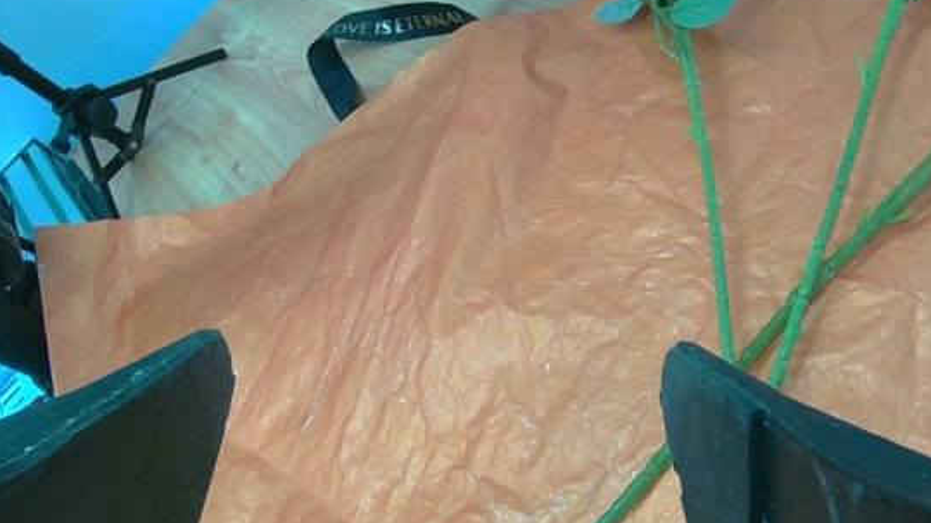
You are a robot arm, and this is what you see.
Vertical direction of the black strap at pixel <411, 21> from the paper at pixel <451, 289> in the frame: up
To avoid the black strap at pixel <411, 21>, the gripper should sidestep right.
